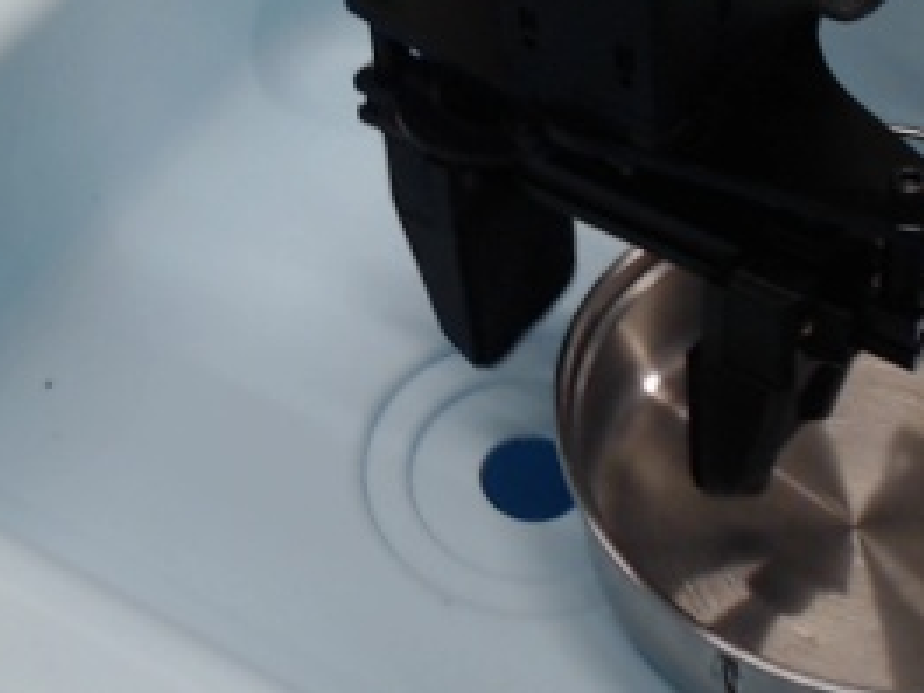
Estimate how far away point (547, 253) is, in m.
0.36
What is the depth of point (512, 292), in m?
0.36
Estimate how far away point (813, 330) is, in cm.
30.1
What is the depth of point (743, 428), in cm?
31.5
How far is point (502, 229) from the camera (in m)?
0.34
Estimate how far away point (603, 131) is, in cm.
30.1
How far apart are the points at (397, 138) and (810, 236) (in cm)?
6.8
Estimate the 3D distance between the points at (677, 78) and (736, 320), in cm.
3.7
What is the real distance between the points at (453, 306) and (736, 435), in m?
0.06
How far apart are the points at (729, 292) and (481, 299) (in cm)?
6.0
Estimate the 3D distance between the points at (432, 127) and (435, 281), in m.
0.03
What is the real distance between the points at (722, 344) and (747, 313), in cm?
1.0
